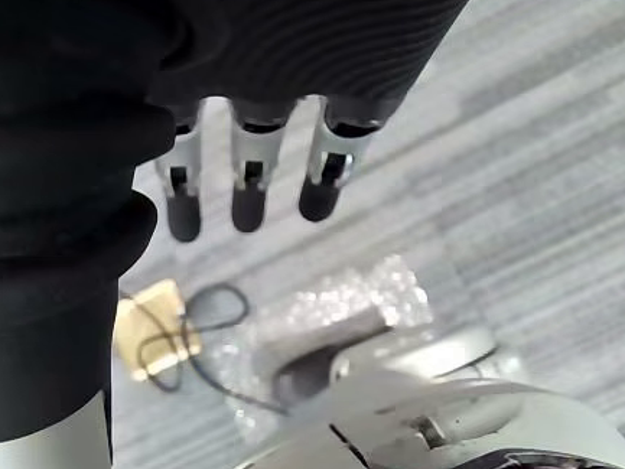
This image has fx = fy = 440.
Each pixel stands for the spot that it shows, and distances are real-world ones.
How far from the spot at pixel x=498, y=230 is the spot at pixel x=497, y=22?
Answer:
roughly 12.2 inches
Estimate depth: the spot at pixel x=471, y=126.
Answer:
roughly 27.1 inches
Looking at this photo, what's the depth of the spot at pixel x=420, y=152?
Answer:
roughly 26.7 inches
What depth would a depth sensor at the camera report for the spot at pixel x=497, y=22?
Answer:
roughly 28.3 inches
